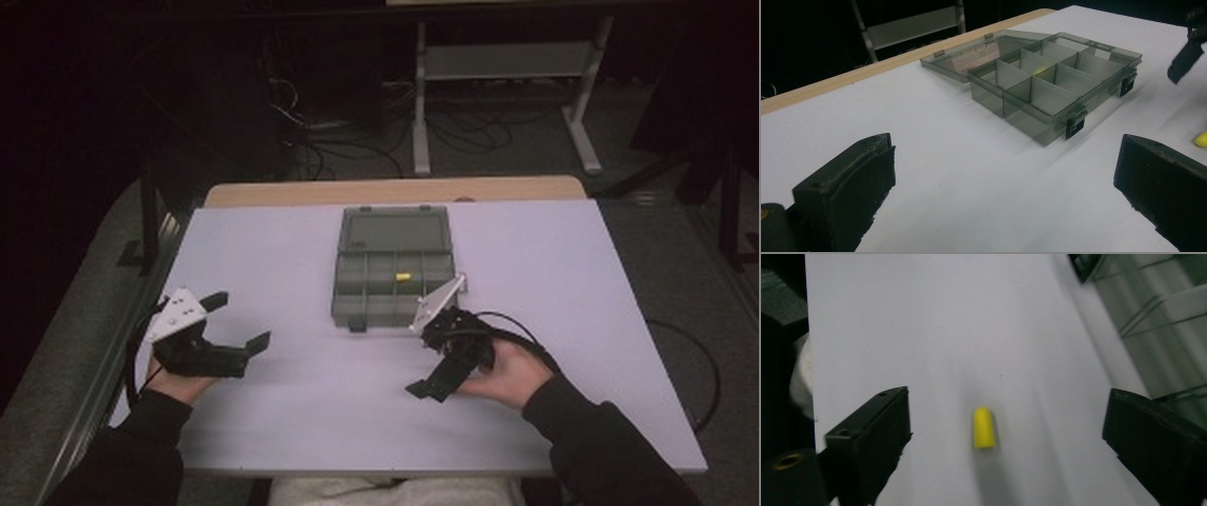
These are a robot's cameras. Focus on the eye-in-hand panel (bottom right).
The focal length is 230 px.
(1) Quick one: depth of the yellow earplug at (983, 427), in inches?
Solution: It's about 5.4 in away.
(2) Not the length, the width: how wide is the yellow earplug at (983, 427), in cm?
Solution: That'd be about 1.1 cm.
